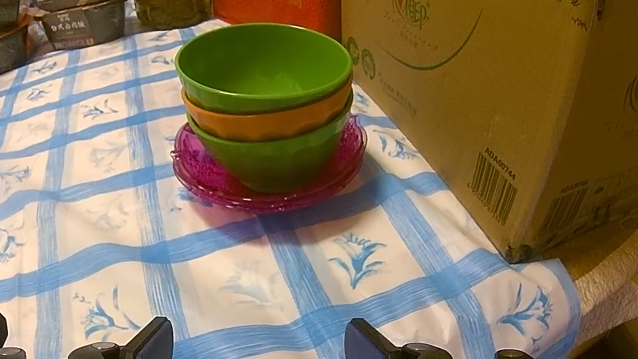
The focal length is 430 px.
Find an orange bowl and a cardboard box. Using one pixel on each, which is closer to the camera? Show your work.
Orange bowl: at (260, 122), depth ≈ 31.5 cm
Cardboard box: at (489, 56), depth ≈ 28.4 cm
Compare the depths: 28.4 < 31.5
Answer: cardboard box
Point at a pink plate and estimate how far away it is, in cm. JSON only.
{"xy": [202, 170], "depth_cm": 40.6}
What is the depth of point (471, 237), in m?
0.35
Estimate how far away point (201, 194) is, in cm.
37.3
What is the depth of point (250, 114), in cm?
31.3
